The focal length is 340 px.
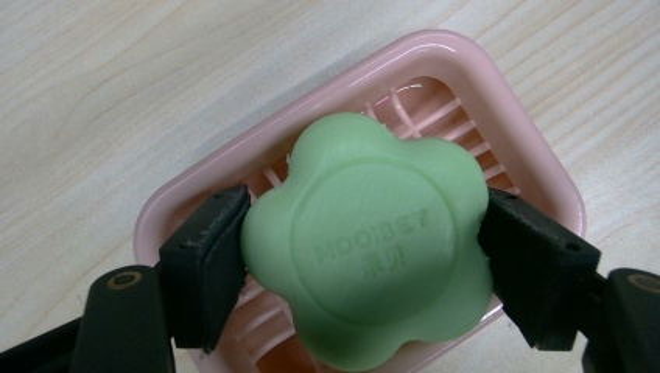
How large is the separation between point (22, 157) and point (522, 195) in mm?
188

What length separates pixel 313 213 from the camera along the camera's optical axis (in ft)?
0.23

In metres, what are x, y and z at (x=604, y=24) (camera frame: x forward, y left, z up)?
(0.132, -0.109, 0.064)

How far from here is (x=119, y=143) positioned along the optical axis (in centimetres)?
13.3

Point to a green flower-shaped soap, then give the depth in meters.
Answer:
(371, 249), 0.070 meters

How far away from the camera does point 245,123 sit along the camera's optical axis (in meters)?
0.13

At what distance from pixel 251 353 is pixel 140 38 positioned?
0.13m

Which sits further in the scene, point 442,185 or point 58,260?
point 58,260

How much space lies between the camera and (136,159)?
13.3cm

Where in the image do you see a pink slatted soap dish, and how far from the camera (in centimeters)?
(498,100), 10.1 centimeters

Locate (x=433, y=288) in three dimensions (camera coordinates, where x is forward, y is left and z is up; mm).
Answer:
(72, -22, -22)

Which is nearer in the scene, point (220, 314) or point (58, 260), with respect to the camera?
point (220, 314)

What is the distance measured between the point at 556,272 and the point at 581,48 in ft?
0.37

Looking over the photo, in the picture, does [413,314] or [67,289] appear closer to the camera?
[413,314]

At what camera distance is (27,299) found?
0.13 metres

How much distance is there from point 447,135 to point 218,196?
0.08 m

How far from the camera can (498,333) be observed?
0.13m

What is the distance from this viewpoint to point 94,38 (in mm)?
135

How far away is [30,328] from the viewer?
0.430 feet
